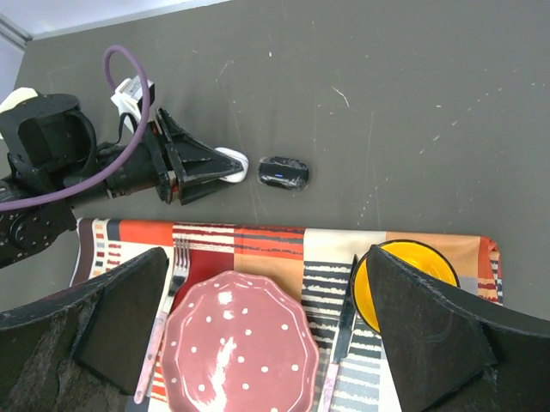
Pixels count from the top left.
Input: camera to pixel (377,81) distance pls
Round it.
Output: 44 centimetres.
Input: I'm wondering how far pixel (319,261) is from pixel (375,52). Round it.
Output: 29 centimetres.
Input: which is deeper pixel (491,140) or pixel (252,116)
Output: Pixel (252,116).
